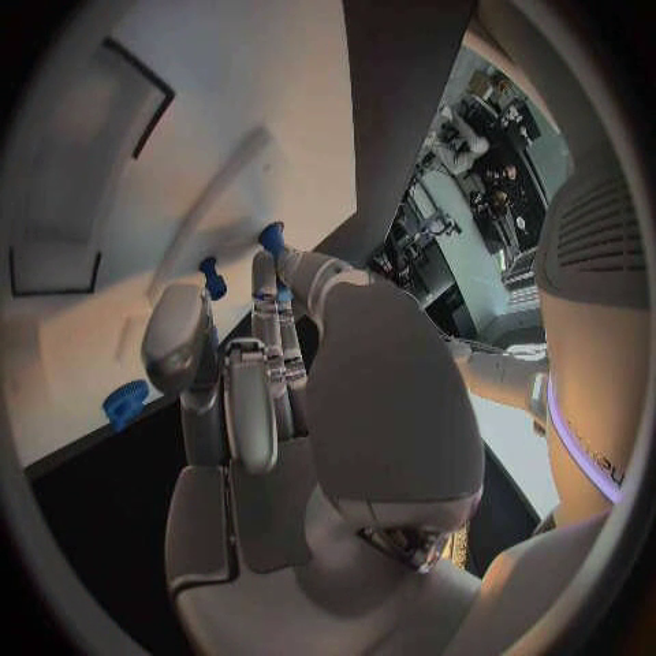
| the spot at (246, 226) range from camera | 11 cm. |
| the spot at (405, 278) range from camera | 56 cm. |
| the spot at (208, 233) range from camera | 9 cm. |
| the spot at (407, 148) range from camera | 15 cm. |
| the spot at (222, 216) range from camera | 9 cm. |
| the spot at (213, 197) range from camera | 7 cm. |
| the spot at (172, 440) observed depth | 32 cm. |
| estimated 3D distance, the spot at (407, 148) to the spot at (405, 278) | 44 cm. |
